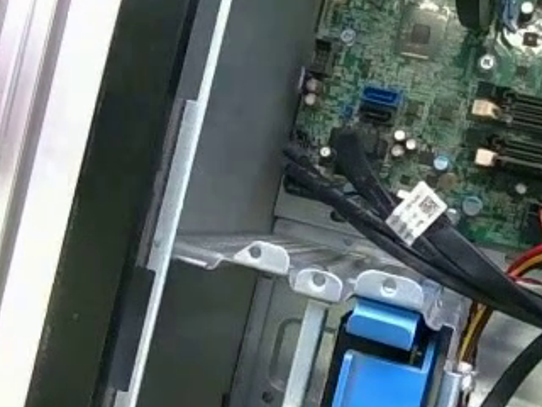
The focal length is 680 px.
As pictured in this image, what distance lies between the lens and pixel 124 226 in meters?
0.172

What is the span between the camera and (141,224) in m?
0.173

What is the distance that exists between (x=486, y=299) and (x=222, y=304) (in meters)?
0.115

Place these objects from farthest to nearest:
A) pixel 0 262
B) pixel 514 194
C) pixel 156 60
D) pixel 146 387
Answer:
1. pixel 0 262
2. pixel 514 194
3. pixel 146 387
4. pixel 156 60

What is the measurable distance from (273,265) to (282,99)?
5.29 inches

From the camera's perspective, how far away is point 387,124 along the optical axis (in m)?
0.304

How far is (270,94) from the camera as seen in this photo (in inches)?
10.91

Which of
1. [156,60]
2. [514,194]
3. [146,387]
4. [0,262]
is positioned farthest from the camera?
[0,262]

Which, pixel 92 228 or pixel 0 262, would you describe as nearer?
pixel 92 228

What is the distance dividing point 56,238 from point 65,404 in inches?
8.71

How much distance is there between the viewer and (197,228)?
229 millimetres

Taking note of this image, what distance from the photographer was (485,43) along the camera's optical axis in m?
0.297

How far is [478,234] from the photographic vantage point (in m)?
0.294

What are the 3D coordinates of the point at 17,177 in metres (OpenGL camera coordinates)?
(-0.142, 0.015, -0.393)

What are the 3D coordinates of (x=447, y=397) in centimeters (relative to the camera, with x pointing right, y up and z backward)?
(4.6, -5.1, -17.3)

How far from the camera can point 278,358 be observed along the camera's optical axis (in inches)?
13.20

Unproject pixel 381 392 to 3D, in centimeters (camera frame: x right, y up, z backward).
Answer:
(2.8, -4.7, -16.8)

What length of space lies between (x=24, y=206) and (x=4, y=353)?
0.083 m

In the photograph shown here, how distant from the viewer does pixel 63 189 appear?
383 millimetres

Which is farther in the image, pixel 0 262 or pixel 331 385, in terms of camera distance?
pixel 0 262

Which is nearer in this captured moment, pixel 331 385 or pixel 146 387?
pixel 331 385

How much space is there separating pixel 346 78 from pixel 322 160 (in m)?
0.041

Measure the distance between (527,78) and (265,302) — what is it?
165 mm
